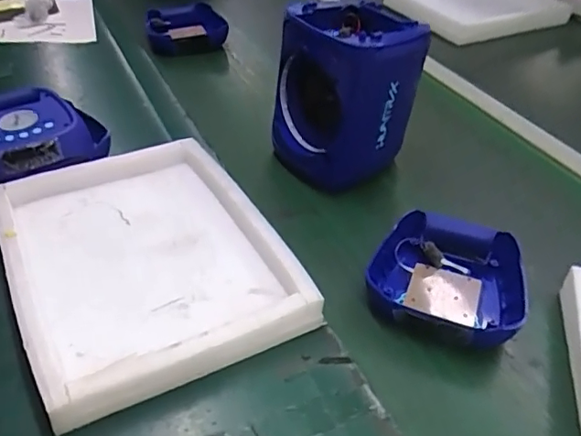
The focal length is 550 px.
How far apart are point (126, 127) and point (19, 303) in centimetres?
53.0

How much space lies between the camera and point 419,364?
1.883 feet

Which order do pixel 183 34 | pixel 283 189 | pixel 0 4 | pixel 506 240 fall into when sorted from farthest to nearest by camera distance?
pixel 0 4
pixel 183 34
pixel 283 189
pixel 506 240

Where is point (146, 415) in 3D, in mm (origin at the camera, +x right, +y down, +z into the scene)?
(-135, 186, 503)

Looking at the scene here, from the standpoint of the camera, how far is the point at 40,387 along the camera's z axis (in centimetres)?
45.9

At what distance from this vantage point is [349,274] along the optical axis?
0.672m

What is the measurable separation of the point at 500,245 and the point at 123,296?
0.457m

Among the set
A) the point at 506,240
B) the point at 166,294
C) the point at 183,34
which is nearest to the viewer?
the point at 166,294

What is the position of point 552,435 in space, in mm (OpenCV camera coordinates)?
(249, 208, 534)

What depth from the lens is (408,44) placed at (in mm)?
719

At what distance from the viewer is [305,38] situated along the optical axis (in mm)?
704

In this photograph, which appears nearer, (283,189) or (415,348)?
(415,348)

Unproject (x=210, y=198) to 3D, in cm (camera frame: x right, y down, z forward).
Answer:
(-10.6, -2.6, 72.0)

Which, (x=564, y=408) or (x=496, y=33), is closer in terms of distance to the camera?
(x=564, y=408)

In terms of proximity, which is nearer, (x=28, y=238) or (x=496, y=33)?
(x=28, y=238)

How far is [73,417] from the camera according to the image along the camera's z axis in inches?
18.27

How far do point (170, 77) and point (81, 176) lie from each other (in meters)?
0.448

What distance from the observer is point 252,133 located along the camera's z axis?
1254 millimetres

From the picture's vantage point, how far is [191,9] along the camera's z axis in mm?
1233

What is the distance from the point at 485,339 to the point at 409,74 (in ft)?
1.216

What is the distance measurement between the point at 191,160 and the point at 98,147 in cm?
14.0

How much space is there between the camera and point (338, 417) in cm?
51.2

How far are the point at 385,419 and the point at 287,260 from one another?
193 mm
